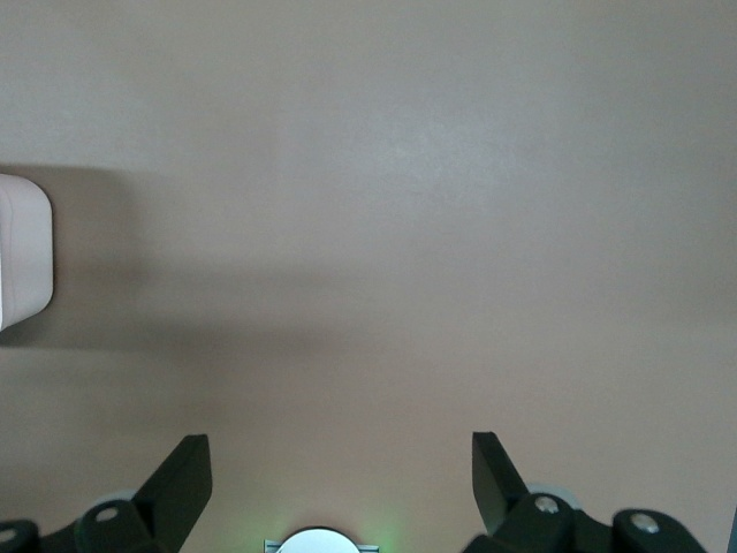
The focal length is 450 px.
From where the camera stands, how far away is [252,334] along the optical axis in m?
0.660

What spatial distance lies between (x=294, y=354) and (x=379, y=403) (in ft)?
0.494

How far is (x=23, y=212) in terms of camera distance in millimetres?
544

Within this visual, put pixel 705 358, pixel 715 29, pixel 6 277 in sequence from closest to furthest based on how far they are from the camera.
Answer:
pixel 6 277
pixel 715 29
pixel 705 358

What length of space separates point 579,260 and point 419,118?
1.018 feet

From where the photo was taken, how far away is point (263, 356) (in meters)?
0.666

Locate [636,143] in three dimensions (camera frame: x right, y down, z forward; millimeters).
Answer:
(374, -190, 622)

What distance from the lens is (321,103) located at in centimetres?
60.7

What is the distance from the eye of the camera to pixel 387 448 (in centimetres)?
69.4

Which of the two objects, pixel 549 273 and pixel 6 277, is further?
pixel 549 273

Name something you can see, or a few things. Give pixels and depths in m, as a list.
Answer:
- box [23, 255]: 0.548 m

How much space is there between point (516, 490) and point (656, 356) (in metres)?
0.690

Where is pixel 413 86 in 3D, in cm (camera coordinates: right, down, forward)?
(5.8, -26.0, 60.5)

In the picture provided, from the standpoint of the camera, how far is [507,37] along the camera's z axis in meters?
0.596

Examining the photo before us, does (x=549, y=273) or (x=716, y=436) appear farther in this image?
(x=716, y=436)

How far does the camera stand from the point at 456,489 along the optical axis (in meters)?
0.708

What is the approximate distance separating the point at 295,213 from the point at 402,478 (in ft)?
1.457

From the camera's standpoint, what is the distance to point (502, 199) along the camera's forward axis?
0.633m
